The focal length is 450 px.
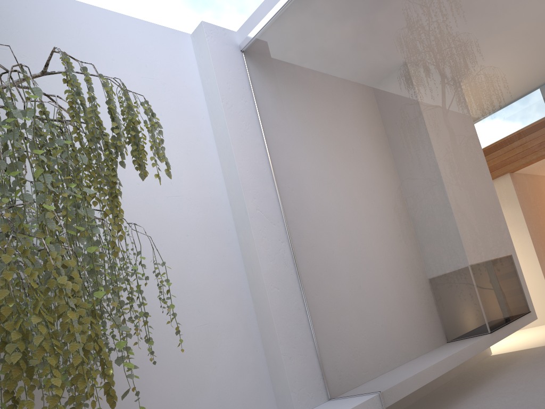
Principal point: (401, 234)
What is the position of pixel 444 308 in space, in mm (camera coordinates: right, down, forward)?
(269, 416, 2526)

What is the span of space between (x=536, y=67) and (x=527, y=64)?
0.05 meters

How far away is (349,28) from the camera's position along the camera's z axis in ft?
9.34

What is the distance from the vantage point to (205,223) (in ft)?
10.1

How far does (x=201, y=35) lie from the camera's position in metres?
3.38

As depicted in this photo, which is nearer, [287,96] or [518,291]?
[518,291]

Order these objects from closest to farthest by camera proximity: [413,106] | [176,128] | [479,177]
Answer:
[479,177]
[413,106]
[176,128]

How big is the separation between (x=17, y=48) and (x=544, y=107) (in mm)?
2936

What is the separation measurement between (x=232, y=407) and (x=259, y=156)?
1.77 m

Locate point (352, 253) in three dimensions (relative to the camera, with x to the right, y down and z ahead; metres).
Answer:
(-0.30, 0.12, 2.94)

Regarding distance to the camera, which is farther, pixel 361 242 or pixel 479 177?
pixel 361 242

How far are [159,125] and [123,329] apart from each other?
3.01 ft

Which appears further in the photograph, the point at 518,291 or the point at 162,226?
the point at 162,226

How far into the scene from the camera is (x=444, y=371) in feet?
8.36

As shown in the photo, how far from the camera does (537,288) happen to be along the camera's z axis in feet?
7.19

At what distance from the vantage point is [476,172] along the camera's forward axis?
2359mm

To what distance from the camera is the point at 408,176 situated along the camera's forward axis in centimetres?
263

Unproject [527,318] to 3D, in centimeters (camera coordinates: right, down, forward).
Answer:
(65, 42, 223)

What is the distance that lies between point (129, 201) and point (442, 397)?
2.24 m

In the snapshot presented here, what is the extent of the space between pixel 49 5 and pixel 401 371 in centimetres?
315

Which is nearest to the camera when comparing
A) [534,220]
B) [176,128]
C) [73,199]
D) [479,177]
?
[73,199]

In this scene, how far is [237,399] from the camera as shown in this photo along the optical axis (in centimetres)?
287

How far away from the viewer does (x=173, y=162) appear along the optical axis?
120 inches
